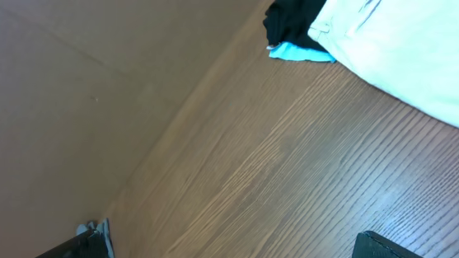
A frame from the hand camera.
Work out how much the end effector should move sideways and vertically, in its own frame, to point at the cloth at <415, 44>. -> right: 276 mm; up: 46 mm
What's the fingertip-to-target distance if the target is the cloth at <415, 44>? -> 450 mm
